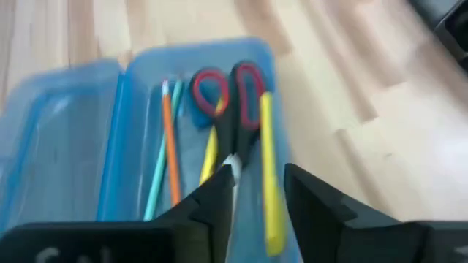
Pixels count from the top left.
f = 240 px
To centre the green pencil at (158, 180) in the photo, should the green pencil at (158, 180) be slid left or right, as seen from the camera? right
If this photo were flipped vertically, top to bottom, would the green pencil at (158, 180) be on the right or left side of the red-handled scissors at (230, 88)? left
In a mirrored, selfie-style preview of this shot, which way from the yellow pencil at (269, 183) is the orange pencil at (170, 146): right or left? right
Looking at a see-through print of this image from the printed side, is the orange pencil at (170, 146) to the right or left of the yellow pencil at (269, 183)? left
